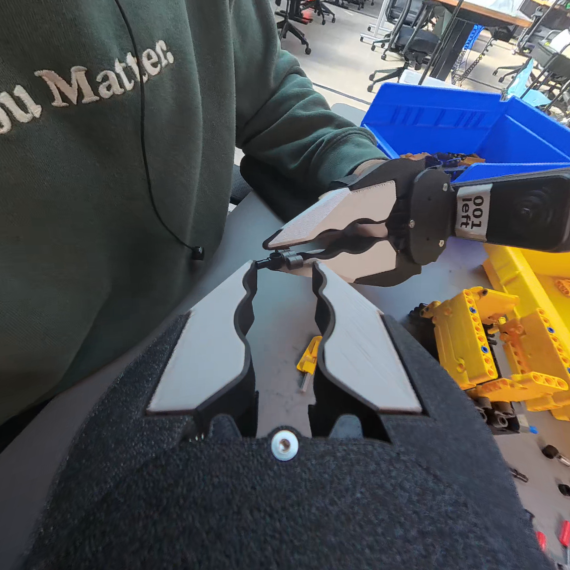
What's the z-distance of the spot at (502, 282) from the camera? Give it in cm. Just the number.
27.1
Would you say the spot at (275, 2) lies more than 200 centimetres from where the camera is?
Yes
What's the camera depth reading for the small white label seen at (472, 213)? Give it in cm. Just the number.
18.3
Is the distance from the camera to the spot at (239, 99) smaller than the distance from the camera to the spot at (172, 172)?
No
